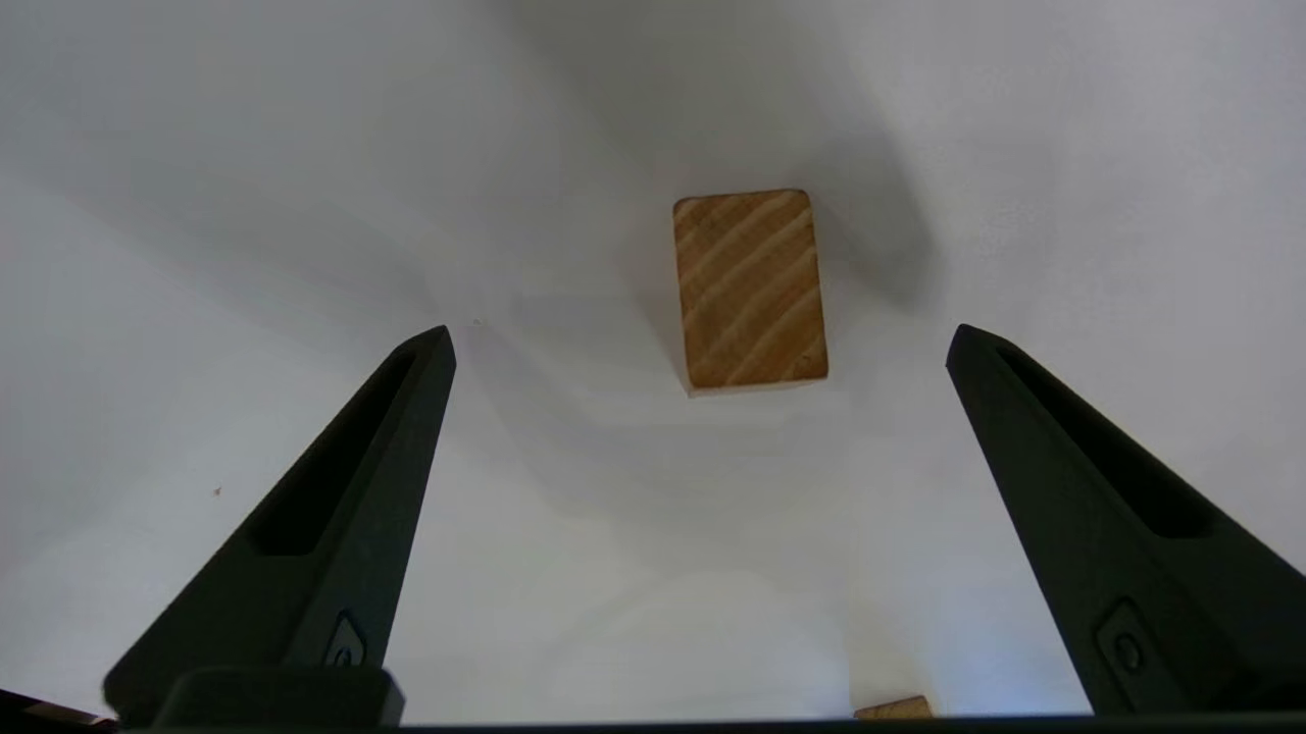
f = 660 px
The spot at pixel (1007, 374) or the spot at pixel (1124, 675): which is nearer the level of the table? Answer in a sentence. The spot at pixel (1007, 374) is lower.
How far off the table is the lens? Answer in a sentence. It's 11.3 cm up.
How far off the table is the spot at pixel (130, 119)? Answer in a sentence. It's 0.0 cm up.
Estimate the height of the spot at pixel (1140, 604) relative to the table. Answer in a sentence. It's 7.5 cm up.
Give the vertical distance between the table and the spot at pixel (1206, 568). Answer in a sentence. Its height is 7.5 cm.
